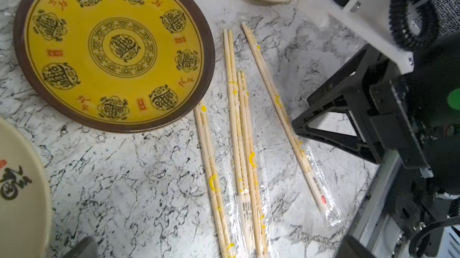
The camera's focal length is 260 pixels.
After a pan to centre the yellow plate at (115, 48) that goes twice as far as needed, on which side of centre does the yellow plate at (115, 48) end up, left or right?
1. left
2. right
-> 2
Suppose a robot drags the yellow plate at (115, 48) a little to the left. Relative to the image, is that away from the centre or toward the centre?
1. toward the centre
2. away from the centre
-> 2
